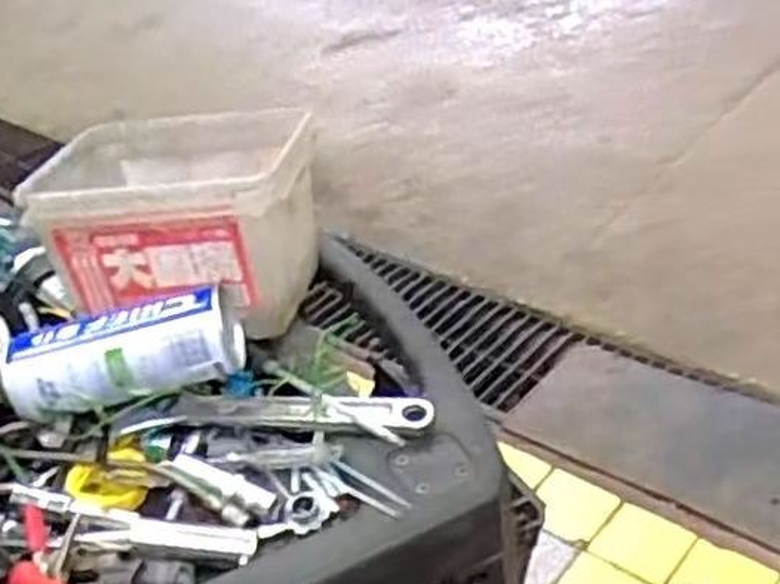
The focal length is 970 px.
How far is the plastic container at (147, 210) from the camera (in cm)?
77.6
